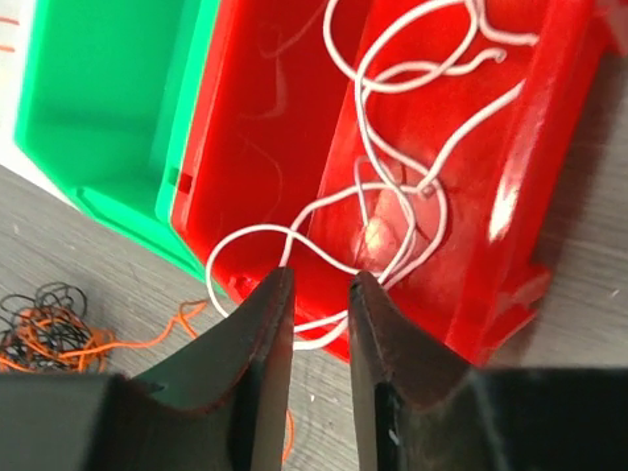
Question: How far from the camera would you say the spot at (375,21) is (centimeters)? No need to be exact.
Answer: 24 cm

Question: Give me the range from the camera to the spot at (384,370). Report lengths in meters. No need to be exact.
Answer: 0.08 m

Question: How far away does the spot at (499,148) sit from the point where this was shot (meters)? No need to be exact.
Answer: 0.21 m

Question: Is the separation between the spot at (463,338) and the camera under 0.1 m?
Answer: No

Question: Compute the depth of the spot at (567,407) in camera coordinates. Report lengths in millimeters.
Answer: 33 mm

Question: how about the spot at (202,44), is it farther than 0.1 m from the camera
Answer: Yes

